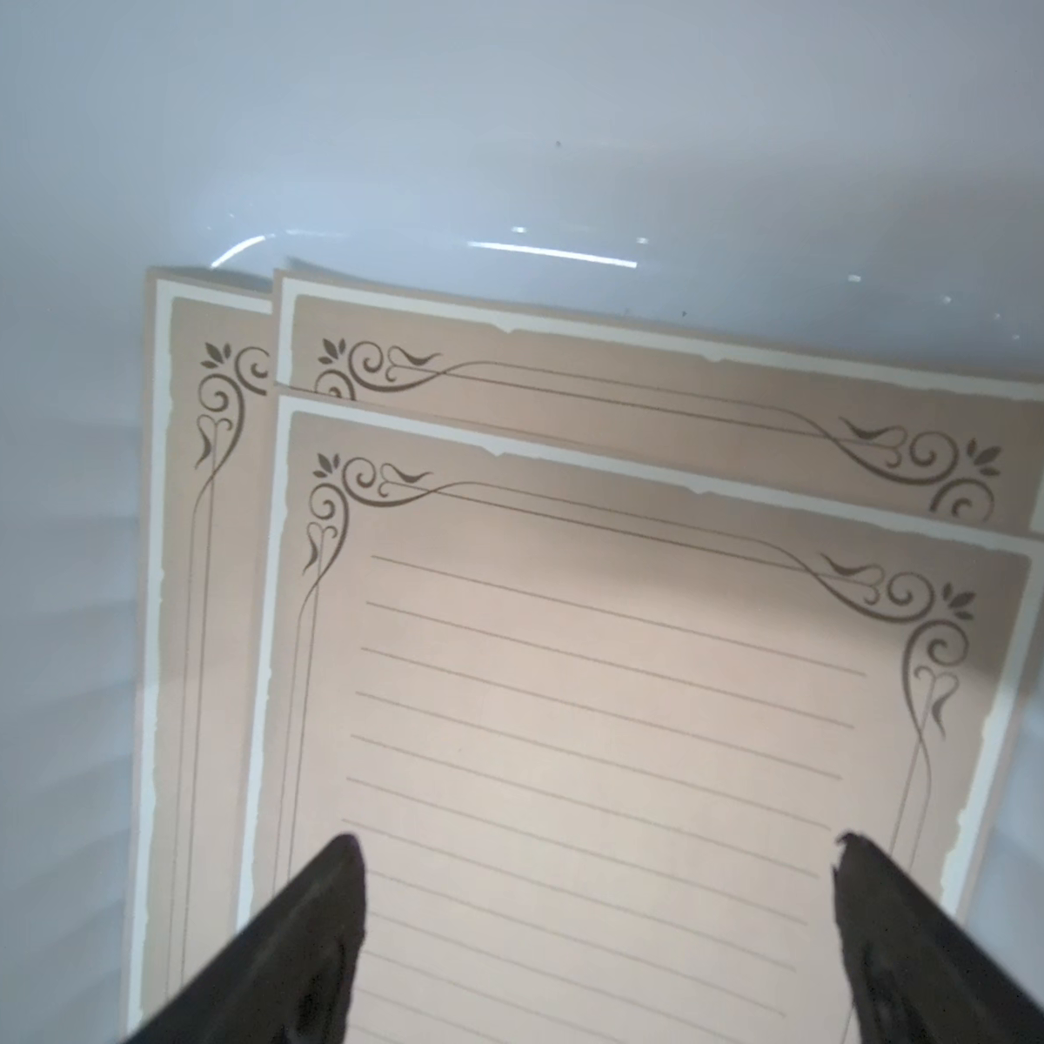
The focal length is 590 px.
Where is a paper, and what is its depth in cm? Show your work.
Pixel: (600, 683)
Edge pixels: (255, 702), (978, 845)
Span in pixels = sqrt((978 - 255)**2 + (845 - 702)**2) = 737 px
Real span ~ 19.0 cm
Distance from the camera = focal length * real span / span in pixels = 590 * 19.0 / 737 = 15.2 cm
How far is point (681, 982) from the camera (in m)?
0.153
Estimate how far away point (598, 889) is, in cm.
15.5
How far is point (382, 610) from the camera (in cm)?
15.8
